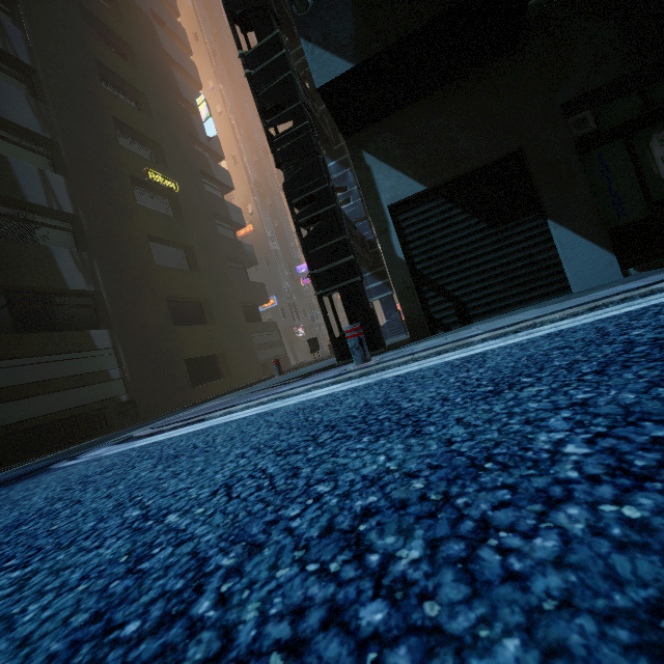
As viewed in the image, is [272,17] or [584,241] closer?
[584,241]

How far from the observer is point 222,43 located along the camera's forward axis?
43281 mm

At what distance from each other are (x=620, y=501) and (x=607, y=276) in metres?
6.02

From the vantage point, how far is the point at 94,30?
1736cm

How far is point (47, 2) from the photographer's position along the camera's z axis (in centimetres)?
1427

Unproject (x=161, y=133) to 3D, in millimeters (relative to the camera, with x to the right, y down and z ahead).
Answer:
(-9679, -11267, 18828)

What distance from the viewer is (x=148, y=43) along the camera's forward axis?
20.5m

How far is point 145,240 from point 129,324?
4509 mm

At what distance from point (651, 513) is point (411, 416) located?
0.96m

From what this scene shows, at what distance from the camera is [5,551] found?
4.54 ft

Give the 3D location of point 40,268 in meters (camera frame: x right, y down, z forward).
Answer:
(-9.38, -2.06, 10.70)

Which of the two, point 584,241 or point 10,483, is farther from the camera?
point 584,241

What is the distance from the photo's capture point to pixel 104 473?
2605mm

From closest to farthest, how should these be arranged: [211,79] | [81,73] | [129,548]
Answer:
[129,548]
[81,73]
[211,79]

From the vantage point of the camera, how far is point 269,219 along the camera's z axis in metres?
38.8

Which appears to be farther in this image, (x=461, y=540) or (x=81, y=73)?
(x=81, y=73)

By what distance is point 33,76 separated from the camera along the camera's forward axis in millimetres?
12922

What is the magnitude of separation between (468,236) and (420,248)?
32.2 inches

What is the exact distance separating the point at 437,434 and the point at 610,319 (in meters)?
1.95

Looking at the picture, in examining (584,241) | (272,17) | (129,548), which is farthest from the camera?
(272,17)

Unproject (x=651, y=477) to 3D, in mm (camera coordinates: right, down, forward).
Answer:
(564, 257, 586)

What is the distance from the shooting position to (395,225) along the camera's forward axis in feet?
20.2

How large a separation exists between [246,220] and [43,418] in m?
31.1
